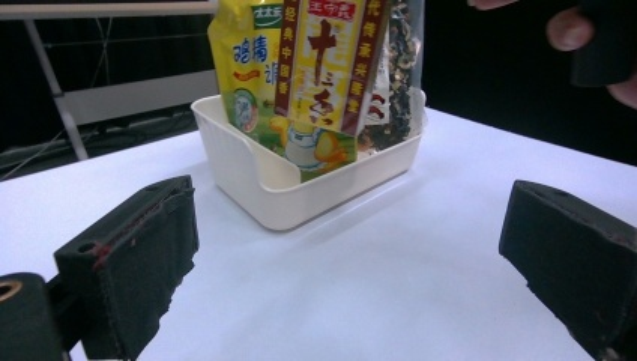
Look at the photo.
distance from the point at column 59, row 118 to the tub seen at column 248, row 176? No need to be exact.
About 1884 mm apart.
The point at column 26, row 95 is how far from the point at column 510, row 60? No need to be exact.
That's roughly 2021 mm.
Which of the tub seen at column 248, row 176 and the point at column 457, row 122 is the camera farther from?
That's the point at column 457, row 122.
Checking: how far is the point at column 153, row 253 from the point at column 286, row 158? No need to be exact.
Somewhere around 247 mm.
